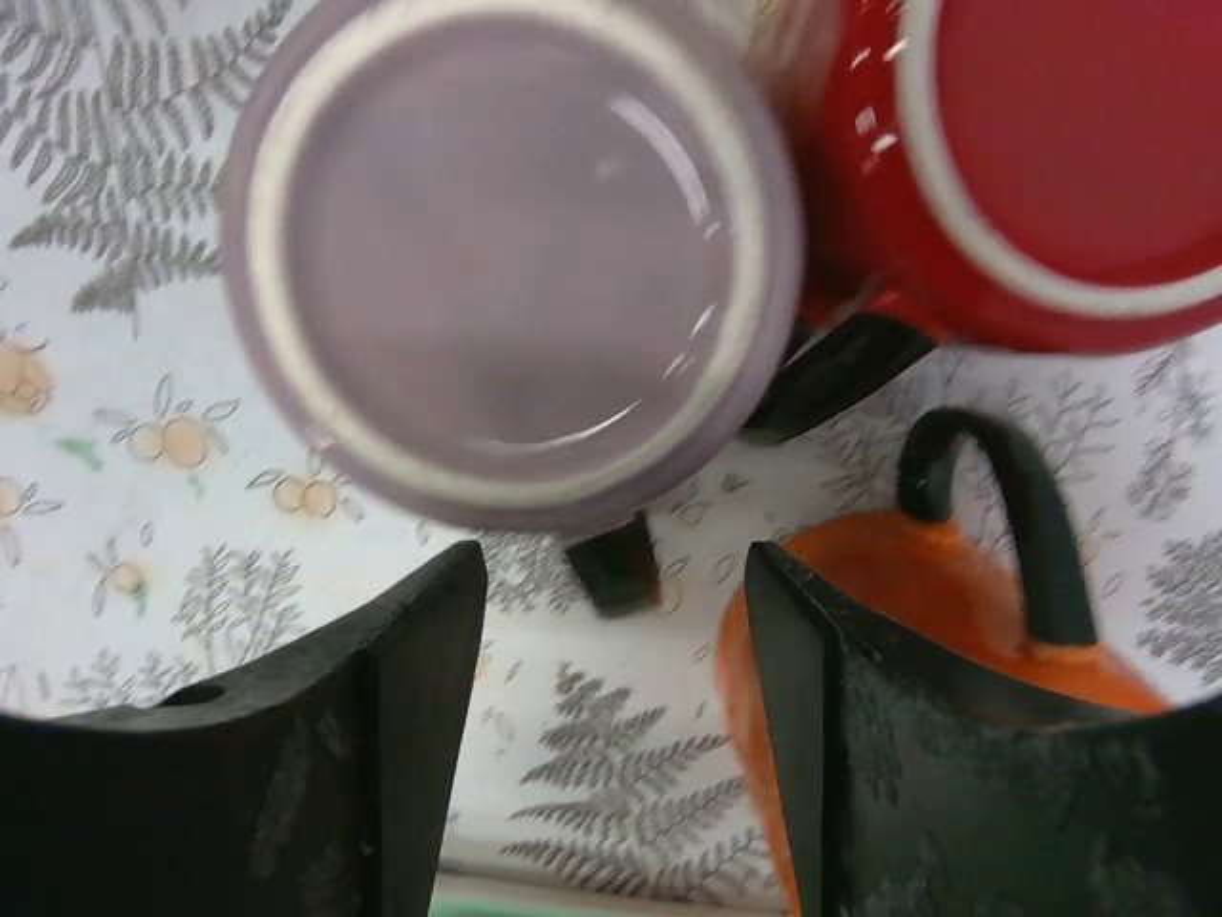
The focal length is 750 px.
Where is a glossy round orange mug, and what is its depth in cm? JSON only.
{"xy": [905, 562], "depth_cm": 17.2}
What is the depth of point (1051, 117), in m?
0.100
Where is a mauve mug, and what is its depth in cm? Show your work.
Position in the image: (510, 234)
Edges: (247, 107), (771, 373)
Size in pixels = sqrt((771 - 247)^2 + (373 - 107)^2) = 588 px
Real size ≈ 7.9 cm
Distance from the camera = focal length * real size / size in pixels = 750 * 7.9 / 588 = 10.1 cm
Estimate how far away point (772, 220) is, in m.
0.101
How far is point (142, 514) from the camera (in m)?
0.197
